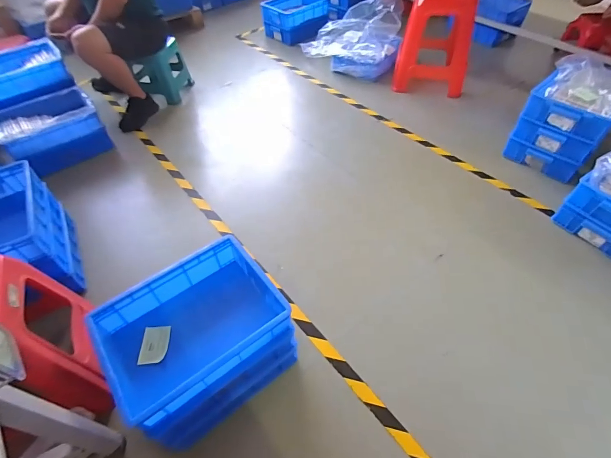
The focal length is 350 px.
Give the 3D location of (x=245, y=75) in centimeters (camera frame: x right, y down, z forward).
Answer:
(-35.3, -90.4, 204.7)

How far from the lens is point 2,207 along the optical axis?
109.2 cm

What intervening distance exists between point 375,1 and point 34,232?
1.83 m

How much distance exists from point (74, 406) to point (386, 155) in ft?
4.52

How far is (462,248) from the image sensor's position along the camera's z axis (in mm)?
1239

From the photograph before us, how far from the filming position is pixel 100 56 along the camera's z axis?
1.43m

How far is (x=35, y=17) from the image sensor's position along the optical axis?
6.646 ft

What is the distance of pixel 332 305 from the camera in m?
1.14

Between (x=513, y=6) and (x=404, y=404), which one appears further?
(x=513, y=6)

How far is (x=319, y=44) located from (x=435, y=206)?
1.26 metres

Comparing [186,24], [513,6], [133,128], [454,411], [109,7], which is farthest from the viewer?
[186,24]

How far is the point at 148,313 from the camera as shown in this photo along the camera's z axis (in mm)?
901

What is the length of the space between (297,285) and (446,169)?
32.50 inches

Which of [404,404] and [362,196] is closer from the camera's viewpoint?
[404,404]

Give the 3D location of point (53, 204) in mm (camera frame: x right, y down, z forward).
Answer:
(-872, -85, 1200)

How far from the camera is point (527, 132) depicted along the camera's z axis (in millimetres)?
1415

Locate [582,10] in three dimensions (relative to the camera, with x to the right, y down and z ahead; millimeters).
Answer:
(1552, -1228, 1943)

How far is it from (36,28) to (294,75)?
5.124 ft

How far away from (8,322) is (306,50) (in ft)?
6.39

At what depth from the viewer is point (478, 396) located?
97.0 centimetres

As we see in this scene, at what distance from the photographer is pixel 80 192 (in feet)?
5.08

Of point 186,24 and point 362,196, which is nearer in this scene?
point 362,196

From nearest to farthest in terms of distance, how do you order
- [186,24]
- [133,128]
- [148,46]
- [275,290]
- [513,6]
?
[275,290]
[148,46]
[133,128]
[513,6]
[186,24]
